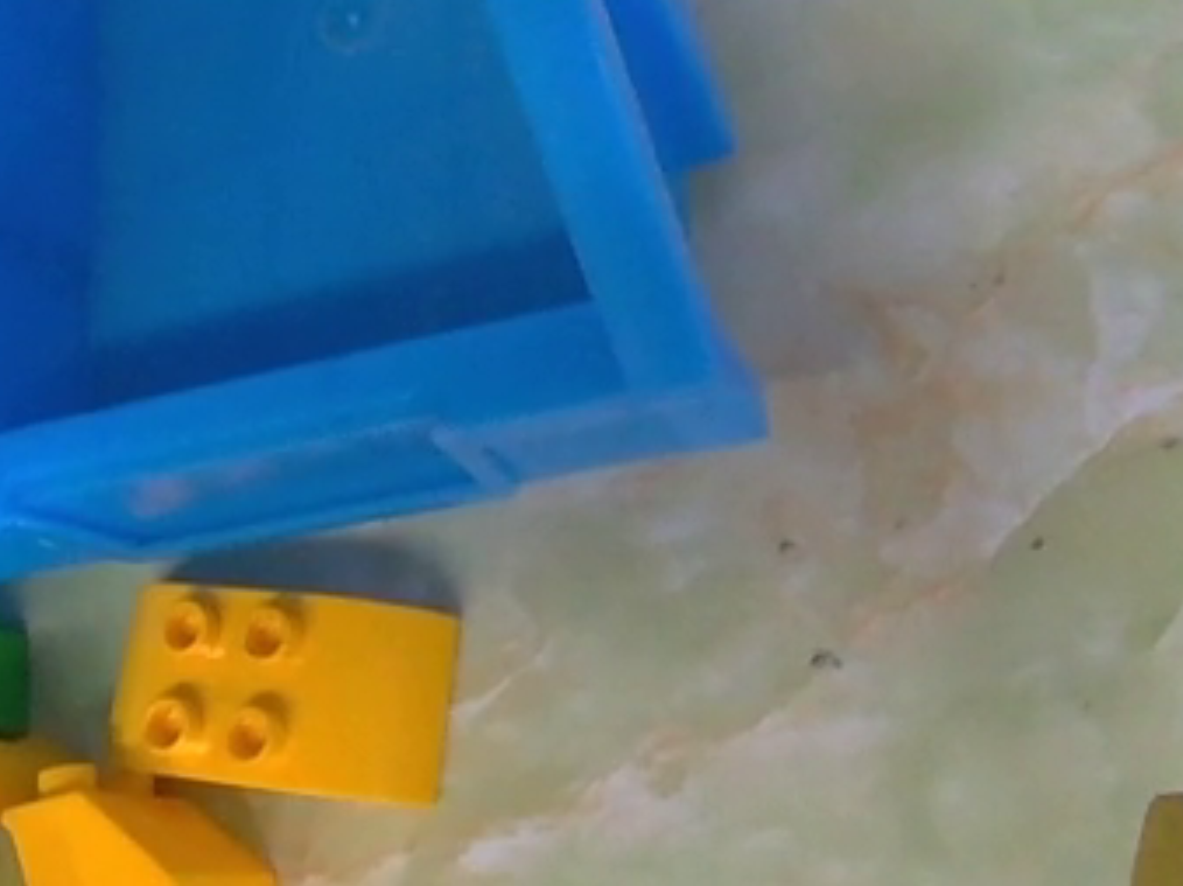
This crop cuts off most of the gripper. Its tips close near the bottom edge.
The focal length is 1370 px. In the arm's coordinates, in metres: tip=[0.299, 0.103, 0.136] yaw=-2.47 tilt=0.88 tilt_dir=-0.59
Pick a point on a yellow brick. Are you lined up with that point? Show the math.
Yellow brick: pixel (288, 691)
Going straight down, the gripper lands at: (874, 882)
Error right in the image ≈ -0.088 m
Error up in the image ≈ 0.031 m
Image right, in the arm's axes = (cos(yaw), sin(yaw)) = (cos(-2.47), sin(-2.47)) = (-0.783, -0.622)
Image up, in the arm's axes = (-sin(yaw), cos(yaw)) = (0.622, -0.783)
Move = error right * image right + error up * image up = -0.088 * (-0.783, -0.622) + 0.031 * (0.622, -0.783) = (0.088, 0.030) m
Target = tip + move = (0.299, 0.103) + (0.088, 0.030) = (0.387, 0.133) m
Distance to move = sqrt(0.088^2 + 0.030^2) = 0.093 m
Lined up (within 0.02 m)? 0.093 >= 0.02, so no
